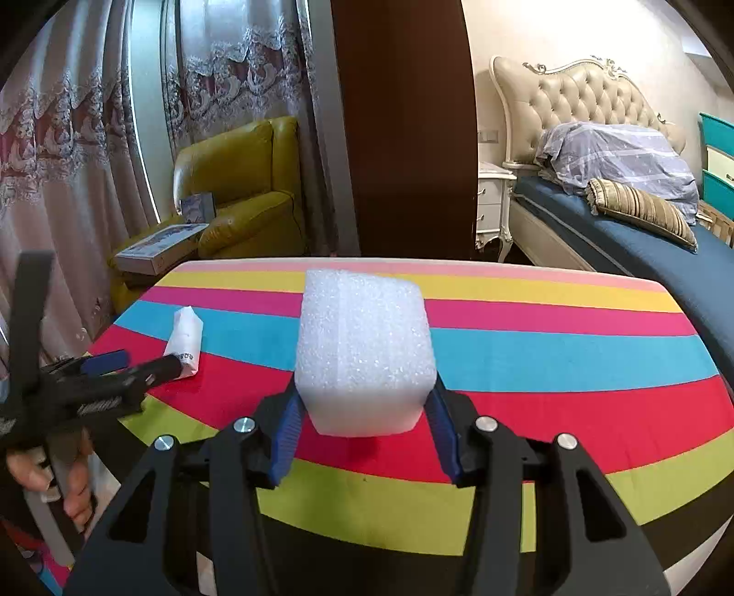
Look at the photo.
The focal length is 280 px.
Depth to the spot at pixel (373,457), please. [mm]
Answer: roughly 146 millimeters
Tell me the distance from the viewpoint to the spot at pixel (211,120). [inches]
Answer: roughly 53.1 inches
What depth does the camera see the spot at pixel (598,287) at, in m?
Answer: roughly 0.243 meters
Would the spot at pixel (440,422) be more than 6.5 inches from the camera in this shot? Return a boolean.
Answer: false
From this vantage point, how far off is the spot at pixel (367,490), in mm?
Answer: roughly 129 millimeters
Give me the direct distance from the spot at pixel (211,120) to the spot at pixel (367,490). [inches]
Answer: roughly 80.0 inches
